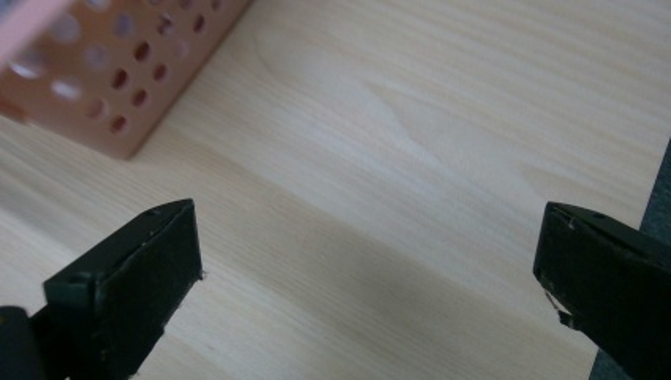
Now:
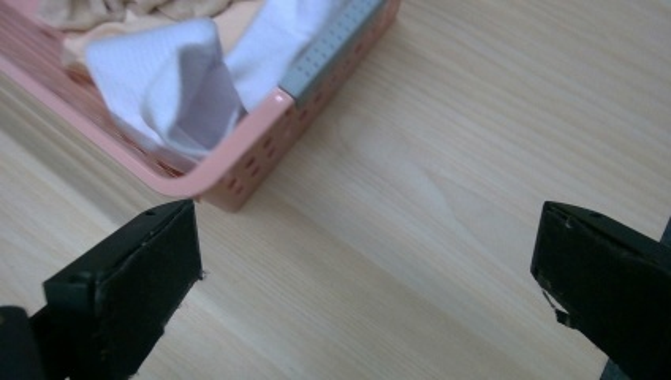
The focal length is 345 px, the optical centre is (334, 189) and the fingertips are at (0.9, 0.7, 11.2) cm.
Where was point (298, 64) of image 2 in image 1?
out of view
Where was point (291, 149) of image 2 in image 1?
[198, 76]
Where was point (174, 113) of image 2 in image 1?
out of view
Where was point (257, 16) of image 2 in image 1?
out of view
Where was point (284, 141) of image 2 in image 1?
[182, 62]
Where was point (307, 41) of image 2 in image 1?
out of view
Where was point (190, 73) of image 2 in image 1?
out of view
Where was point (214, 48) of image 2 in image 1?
out of view
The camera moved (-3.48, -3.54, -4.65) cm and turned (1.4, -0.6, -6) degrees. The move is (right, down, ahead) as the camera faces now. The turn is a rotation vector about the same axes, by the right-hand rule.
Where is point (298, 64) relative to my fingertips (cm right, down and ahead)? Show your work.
Same point in image 1: out of view, so can't triangulate
Estimated depth ≈ 15.1 cm
Right of the camera = (x - centre x) · depth / focal length = (298 - 334) · 15.1 / 345 = -1.6 cm
Down from the camera = (y - centre y) · depth / focal length = (64 - 189) · 15.1 / 345 = -5.5 cm
Offset = (right, down, depth) - fingertips = (-1.6, -5.5, 15.1) - (0.9, 0.7, 11.2) = (-2.5, -6.2, 3.9) cm
Is that point where the fingertips would close? no
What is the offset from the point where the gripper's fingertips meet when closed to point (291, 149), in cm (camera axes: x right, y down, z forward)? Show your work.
Same point in image 1: (198, 76)
Lens distortion: small
Corrected for the turn = (198, 76) rotated by (-1.4, 0.6, 6) degrees = (215, 72)
Disparity in y = 72 - 149 = -77 px
Pixels from centre = 72 - 189 = -117 px
Depth = (focal length · move down - pixels from centre · move ahead) / disparity = (345 · (-3.54) - (-117) · (-4.65)) / (-77) = (-1221.3 - 544.05) / (-77) = -1765.35 / (-77) = 22.9 cm
Right of the camera = (x - centre x) · depth / focal length = (291 - 334) · 22.9 / 345 = -2.9 cm
Down from the camera = (y - centre y) · depth / focal length = (149 - 189) · 22.9 / 345 = -2.7 cm
Offset = (right, down, depth) - fingertips = (-2.9, -2.7, 22.9) - (0.9, 0.7, 11.2) = (-3.8, -3.4, 11.7) cm
Is that point where the fingertips would close? no
